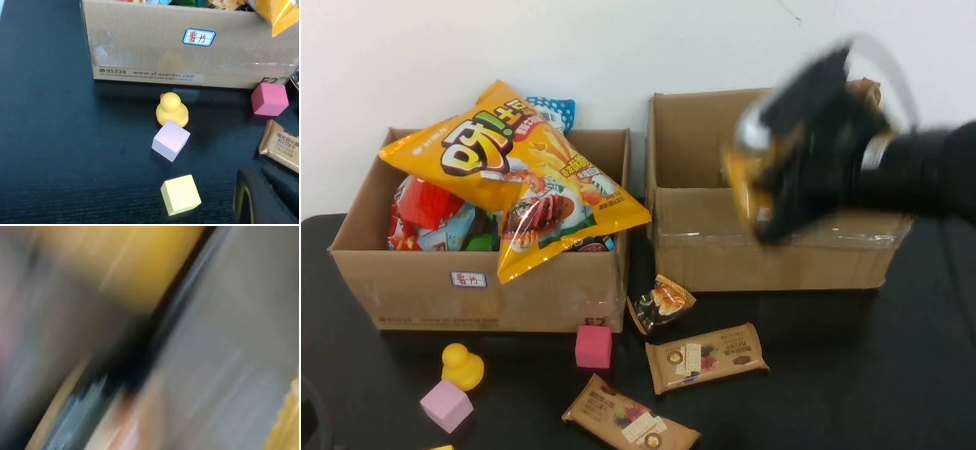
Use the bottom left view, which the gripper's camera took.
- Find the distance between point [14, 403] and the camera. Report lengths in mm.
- 405 millimeters
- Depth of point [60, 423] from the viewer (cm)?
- 41.0 centimeters
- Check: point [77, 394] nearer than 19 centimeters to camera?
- no
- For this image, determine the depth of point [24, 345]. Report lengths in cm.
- 39.3 centimeters
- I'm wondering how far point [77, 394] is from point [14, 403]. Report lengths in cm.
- 4.2 centimeters
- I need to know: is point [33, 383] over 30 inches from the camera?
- no
